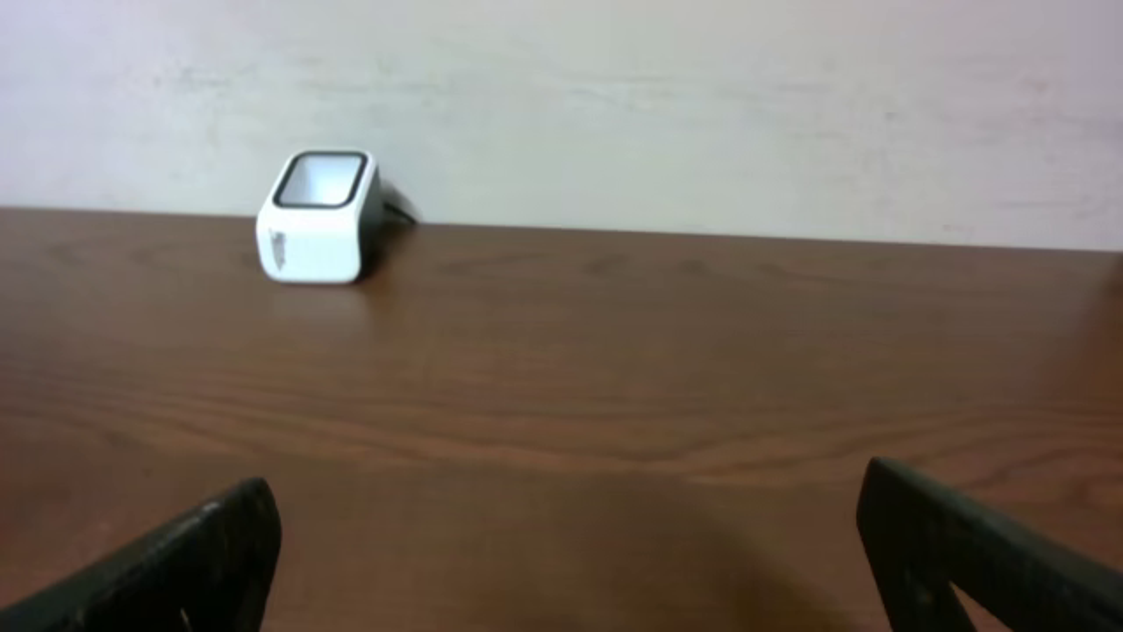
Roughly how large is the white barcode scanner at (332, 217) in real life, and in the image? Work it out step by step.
Physical span ≈ 10.6 cm
Edge pixels: (257, 217), (381, 217)
Apparent span = 381 − 257 = 124 px
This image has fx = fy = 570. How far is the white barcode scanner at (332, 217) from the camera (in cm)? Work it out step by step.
Depth = focal length × physical span / apparent span = 570 × 10.6 / 124 = 48.7 cm
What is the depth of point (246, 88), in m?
0.560
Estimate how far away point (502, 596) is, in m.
0.256
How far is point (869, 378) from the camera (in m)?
0.396
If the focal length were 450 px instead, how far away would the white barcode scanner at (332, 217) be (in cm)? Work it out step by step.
Depth = focal length × physical span / apparent span = 450 × 10.6 / 124 = 38.5 cm
